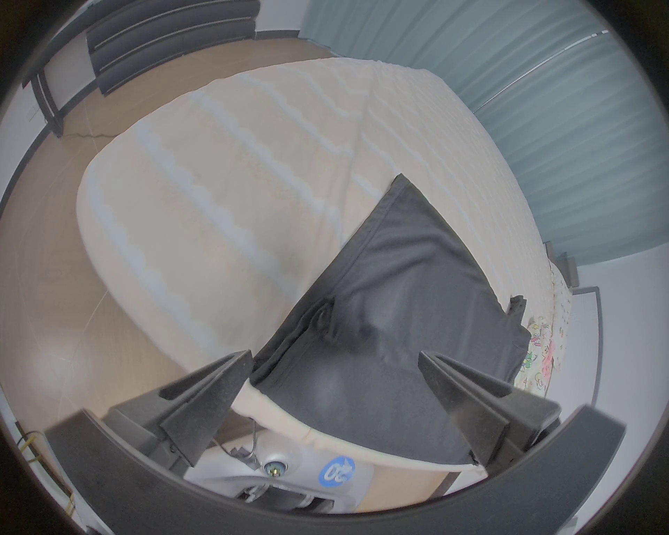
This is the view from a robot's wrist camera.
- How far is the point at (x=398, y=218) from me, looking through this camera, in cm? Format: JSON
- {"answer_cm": 20.5}
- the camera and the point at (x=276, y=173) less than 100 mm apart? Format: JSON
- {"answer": false}
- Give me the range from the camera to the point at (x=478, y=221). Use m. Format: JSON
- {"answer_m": 0.311}
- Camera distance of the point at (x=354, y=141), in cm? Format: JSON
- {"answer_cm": 21.0}
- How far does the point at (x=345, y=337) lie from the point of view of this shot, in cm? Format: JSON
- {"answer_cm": 15.1}
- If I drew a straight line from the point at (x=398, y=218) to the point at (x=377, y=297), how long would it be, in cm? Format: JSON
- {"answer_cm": 10.1}
